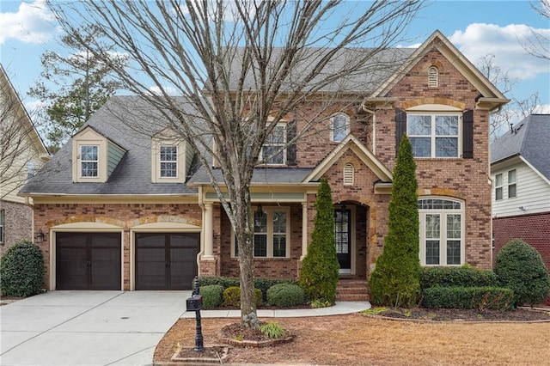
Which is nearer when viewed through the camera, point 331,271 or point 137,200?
point 331,271

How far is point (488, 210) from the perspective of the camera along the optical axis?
45.1 ft

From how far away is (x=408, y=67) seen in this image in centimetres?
1362

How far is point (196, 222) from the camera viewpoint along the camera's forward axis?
15180 mm

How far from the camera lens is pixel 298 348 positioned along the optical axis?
26.8ft

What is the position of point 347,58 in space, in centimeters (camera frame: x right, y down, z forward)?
(192, -329, 1173)

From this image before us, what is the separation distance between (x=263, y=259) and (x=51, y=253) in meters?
7.28

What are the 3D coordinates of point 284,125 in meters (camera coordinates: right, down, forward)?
(0.33, -1.91, 14.77)

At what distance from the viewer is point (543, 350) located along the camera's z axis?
27.2ft

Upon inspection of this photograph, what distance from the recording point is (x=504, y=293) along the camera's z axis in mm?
12117

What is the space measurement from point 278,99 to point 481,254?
7953 mm

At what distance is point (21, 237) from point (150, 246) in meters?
8.84

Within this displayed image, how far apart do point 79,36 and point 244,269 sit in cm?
568

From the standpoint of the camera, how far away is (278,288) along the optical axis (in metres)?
12.3

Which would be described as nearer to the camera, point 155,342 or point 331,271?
point 155,342

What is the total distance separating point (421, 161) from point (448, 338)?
6307mm

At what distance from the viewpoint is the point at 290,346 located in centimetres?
827

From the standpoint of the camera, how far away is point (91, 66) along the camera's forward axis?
9250 millimetres

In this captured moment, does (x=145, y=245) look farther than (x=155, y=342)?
Yes

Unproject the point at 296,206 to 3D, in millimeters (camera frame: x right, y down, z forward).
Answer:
(748, 806, 15109)

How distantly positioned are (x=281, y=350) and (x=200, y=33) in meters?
6.12

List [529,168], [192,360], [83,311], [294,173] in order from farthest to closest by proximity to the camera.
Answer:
1. [529,168]
2. [294,173]
3. [83,311]
4. [192,360]

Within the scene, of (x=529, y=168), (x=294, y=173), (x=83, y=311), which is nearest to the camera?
(x=83, y=311)
